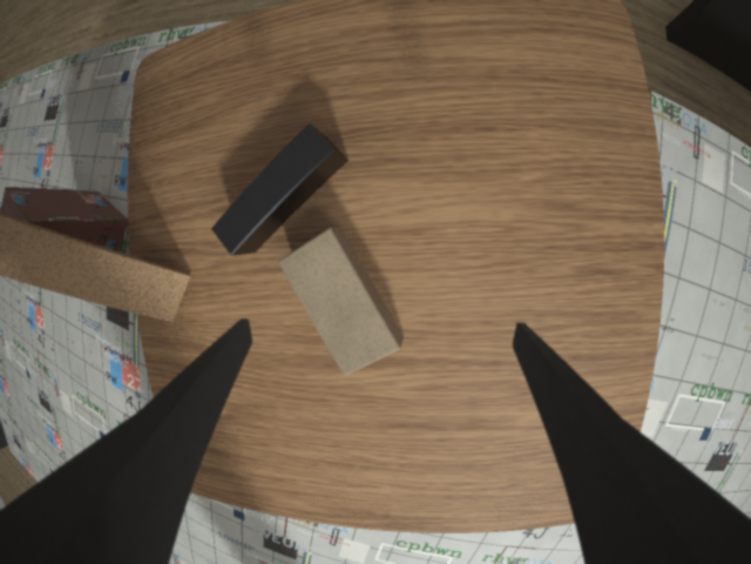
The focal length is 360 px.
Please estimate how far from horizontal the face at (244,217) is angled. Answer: 0 degrees
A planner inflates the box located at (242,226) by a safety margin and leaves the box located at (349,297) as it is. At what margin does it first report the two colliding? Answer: 0.9 inches
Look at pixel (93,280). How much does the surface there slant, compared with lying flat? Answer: 50 degrees
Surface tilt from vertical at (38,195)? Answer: 0 degrees
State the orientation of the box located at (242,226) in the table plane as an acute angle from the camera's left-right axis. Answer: 41 degrees
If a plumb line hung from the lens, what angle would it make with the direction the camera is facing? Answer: 13 degrees
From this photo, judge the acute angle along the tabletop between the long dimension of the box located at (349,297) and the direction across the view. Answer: 60 degrees
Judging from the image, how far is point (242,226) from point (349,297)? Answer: 3.1 inches
